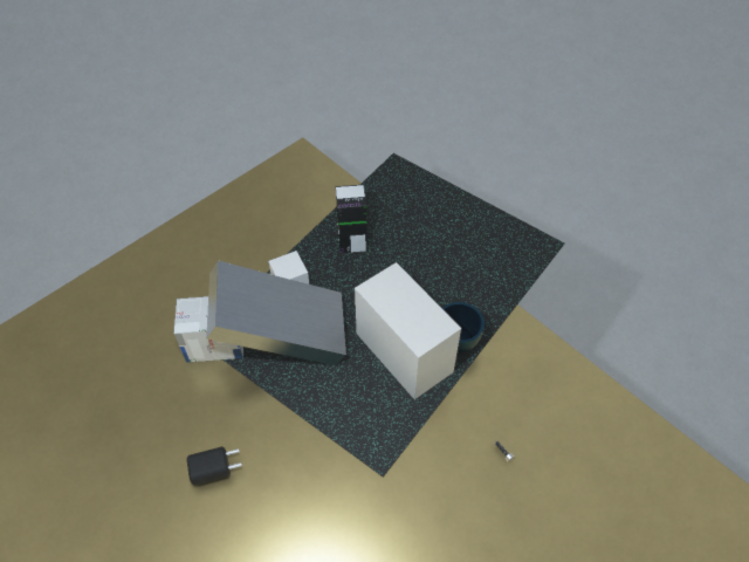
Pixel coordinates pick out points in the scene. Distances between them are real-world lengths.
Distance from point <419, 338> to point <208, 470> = 30.5 cm
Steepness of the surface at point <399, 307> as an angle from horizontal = 0 deg
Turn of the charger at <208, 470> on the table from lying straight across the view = 16 deg
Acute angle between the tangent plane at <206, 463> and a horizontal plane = 0 deg
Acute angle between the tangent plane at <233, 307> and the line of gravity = 59 deg
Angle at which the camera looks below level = 54 deg
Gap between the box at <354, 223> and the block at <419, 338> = 11.6 cm
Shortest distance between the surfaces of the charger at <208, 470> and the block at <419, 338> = 22.5 cm
